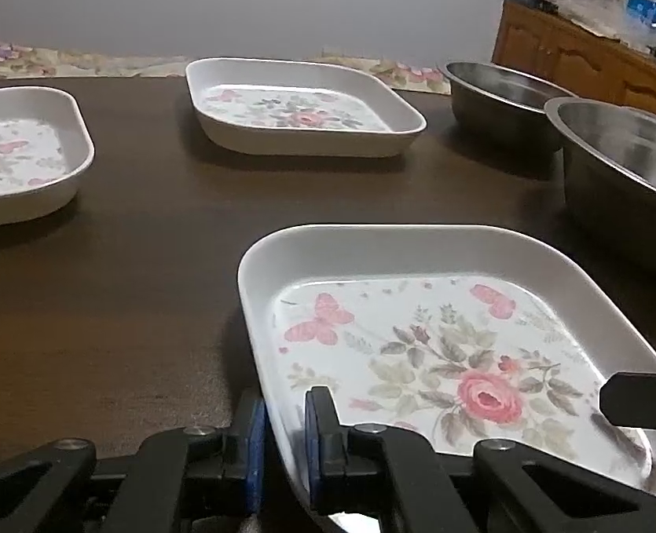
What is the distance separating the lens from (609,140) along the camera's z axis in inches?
14.79

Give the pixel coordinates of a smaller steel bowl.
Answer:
(507,100)

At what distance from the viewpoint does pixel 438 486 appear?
0.082 m

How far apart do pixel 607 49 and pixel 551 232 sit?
1.764m

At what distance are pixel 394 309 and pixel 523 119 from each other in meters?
0.242

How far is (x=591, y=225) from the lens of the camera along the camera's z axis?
32.0 centimetres

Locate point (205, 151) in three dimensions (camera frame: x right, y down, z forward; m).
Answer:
(-0.072, -0.068, 0.337)

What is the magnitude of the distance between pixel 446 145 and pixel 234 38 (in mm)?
1954

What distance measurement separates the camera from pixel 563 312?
0.233 metres

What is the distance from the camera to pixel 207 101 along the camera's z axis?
40.7 centimetres

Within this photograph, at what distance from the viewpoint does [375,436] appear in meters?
0.104

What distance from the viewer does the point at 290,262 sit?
21.7 cm

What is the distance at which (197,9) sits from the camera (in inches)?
80.34

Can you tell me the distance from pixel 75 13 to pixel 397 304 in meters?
2.174

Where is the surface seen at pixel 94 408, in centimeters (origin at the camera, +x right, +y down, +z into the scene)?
(-7.3, 4.5, 17.0)

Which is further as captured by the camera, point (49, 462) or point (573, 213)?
point (573, 213)

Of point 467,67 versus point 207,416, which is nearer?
point 207,416

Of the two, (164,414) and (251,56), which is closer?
(164,414)
